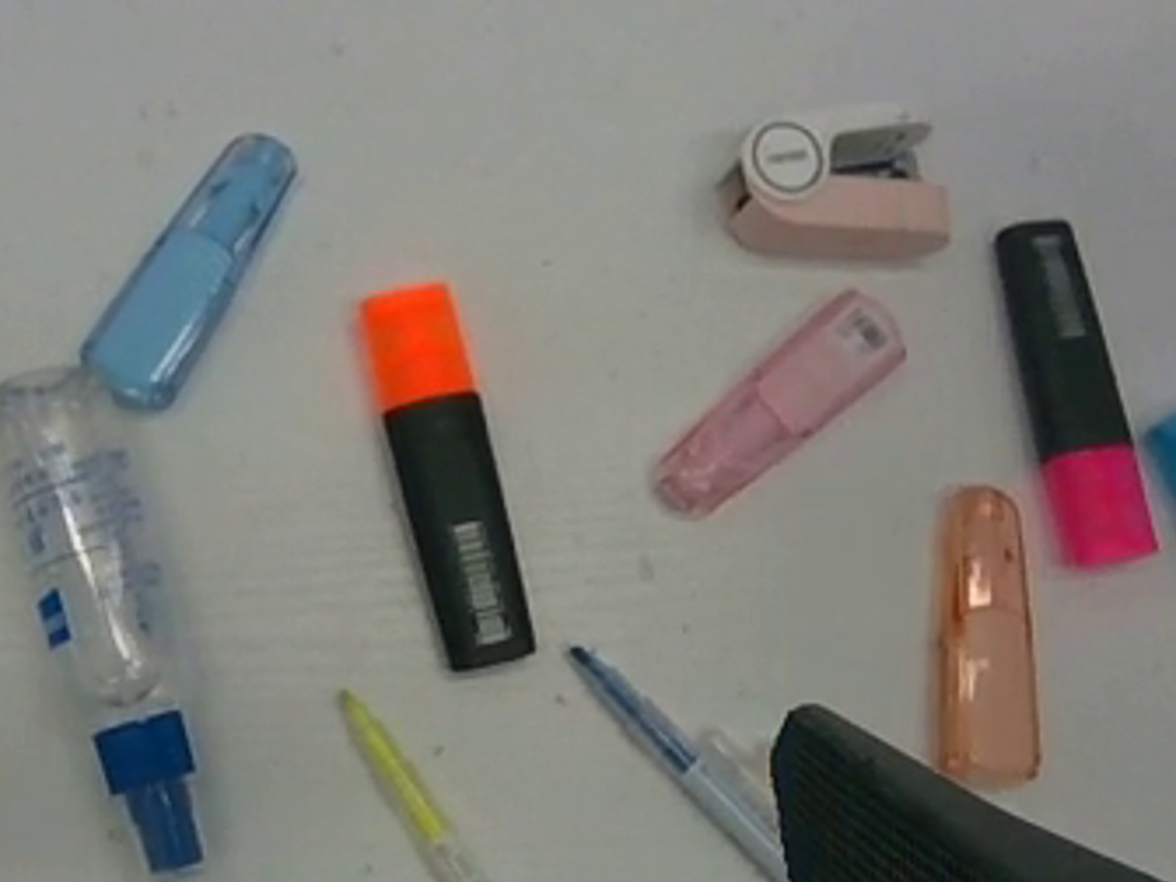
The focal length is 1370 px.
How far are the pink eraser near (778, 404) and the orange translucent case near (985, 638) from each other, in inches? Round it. 3
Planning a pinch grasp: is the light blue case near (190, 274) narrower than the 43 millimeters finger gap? yes
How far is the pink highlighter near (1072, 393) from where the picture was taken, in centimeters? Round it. 39
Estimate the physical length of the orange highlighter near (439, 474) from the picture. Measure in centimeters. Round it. 11
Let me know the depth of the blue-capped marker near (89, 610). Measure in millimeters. 332
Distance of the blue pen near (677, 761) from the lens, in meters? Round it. 0.37
